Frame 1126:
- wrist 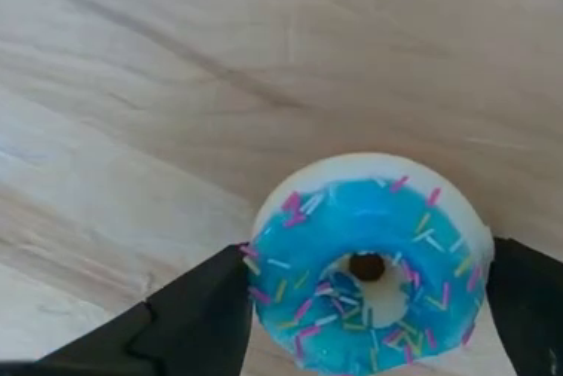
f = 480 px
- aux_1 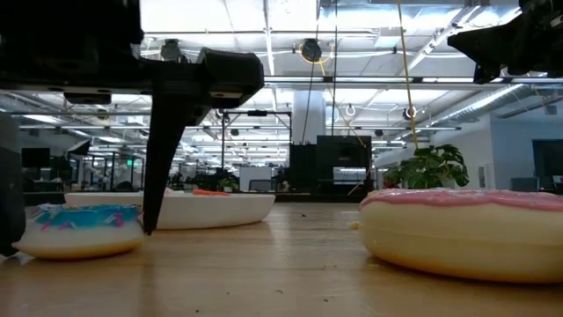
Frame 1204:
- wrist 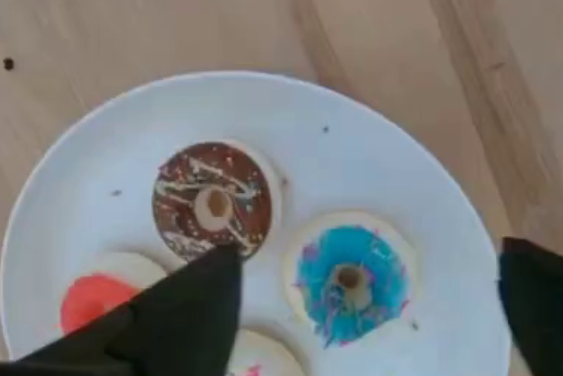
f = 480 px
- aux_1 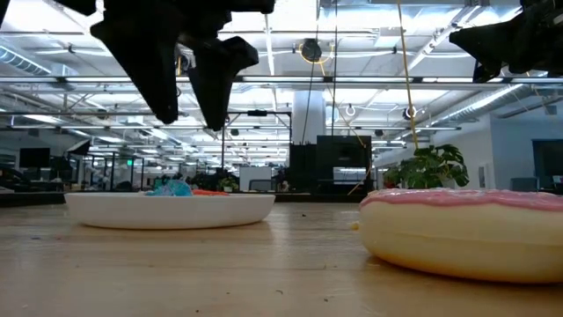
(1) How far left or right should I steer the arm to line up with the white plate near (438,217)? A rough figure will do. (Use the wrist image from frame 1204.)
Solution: Should be 32 mm to the right.
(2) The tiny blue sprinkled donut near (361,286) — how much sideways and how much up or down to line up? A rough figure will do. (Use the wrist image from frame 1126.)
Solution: Move the gripper 1 mm to the left and 4 mm down.
